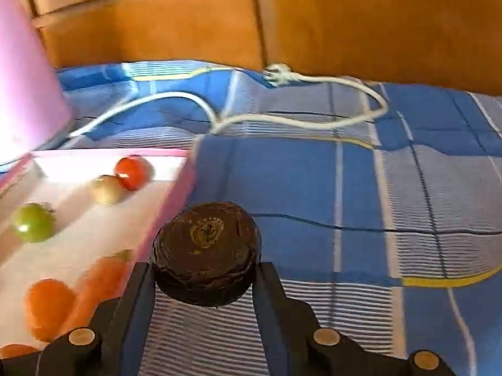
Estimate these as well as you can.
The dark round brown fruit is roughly 0.038 metres across.
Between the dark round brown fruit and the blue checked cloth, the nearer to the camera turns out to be the dark round brown fruit.
